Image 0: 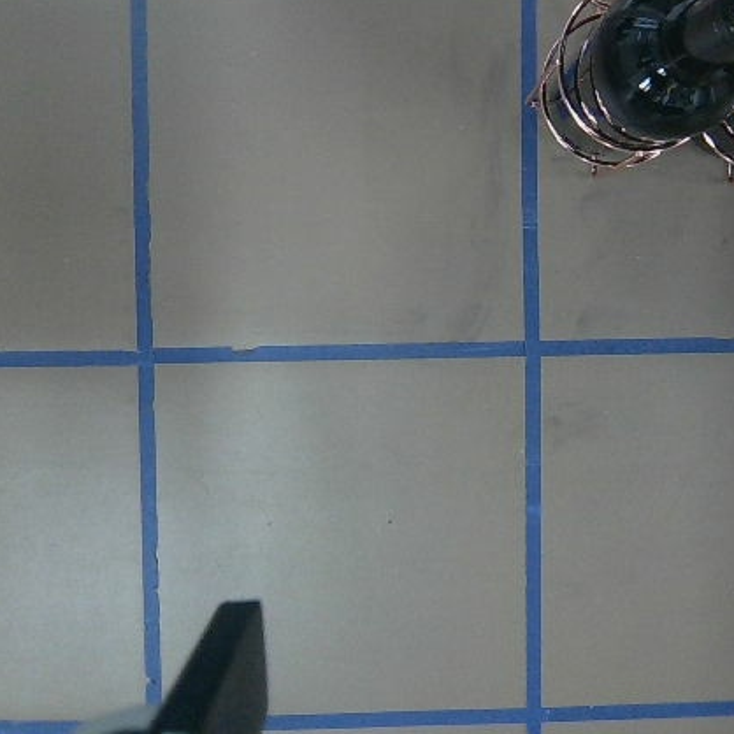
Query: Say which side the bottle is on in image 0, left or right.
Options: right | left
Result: right
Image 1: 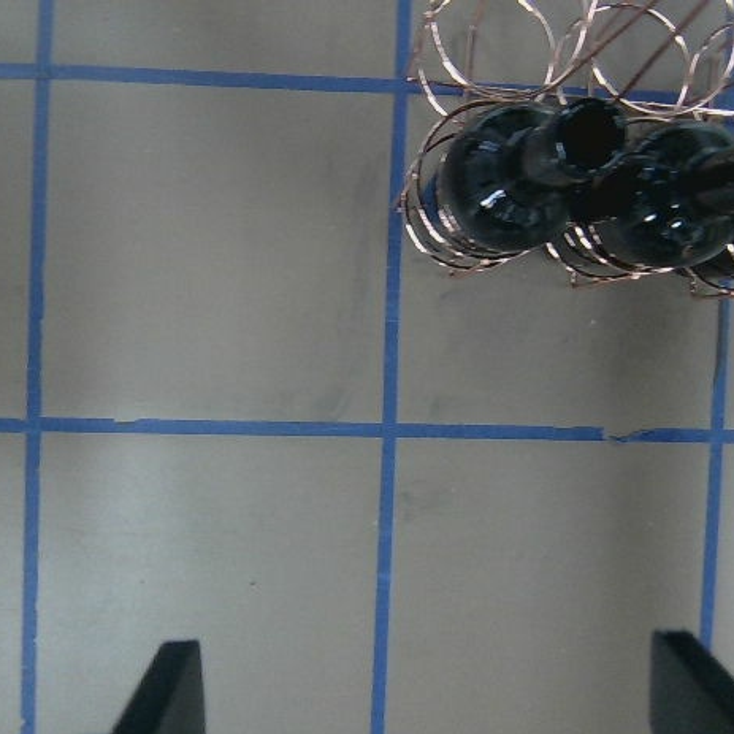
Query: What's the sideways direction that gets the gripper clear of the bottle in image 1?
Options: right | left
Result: left
